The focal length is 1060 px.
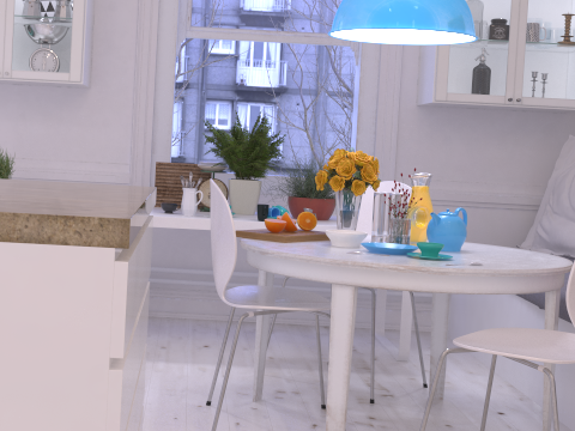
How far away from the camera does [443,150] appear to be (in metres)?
5.95

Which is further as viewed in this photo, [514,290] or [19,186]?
[514,290]

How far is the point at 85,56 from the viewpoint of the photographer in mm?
5421

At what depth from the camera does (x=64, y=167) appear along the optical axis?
18.9ft

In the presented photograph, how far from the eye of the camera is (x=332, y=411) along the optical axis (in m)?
3.35

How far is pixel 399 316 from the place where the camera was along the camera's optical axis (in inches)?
235

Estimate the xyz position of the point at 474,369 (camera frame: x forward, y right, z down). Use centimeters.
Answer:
(497, 85, 70)

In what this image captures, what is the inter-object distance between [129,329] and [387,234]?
2.33 metres

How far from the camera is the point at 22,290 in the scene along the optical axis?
1.57 m

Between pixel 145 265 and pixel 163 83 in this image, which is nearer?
pixel 145 265

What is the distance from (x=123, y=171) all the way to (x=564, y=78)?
2.36m

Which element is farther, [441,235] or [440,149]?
[440,149]

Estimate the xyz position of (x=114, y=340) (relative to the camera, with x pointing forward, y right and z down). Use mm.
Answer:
(1589, -261, 189)

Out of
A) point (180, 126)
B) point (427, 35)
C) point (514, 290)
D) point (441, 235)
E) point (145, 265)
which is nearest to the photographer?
point (145, 265)

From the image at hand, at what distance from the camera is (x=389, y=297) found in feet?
19.6

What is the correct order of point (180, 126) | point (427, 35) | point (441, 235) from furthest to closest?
point (180, 126)
point (427, 35)
point (441, 235)

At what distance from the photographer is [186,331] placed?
5435 millimetres

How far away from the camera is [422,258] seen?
349 cm

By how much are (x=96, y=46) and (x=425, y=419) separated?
344 cm

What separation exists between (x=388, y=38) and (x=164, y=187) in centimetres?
165

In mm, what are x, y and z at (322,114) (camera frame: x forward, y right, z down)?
(9227, 301, -875)

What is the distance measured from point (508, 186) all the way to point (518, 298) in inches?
57.2

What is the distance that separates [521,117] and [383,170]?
0.81 meters
